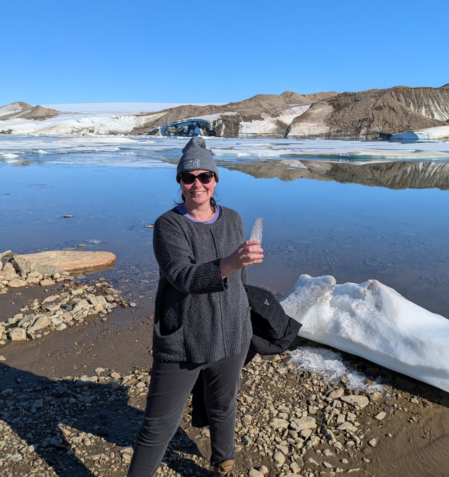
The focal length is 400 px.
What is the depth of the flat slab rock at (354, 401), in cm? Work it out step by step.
Edge pixels: (341, 396), (366, 406)
Physical span ≈ 16.7 cm
Span in the image = sqrt((366 - 341)^2 + (406 - 396)^2) = 27 px
Distance = focal length * physical span / span in the image = 400 * 16.7 / 27 = 247.4 cm
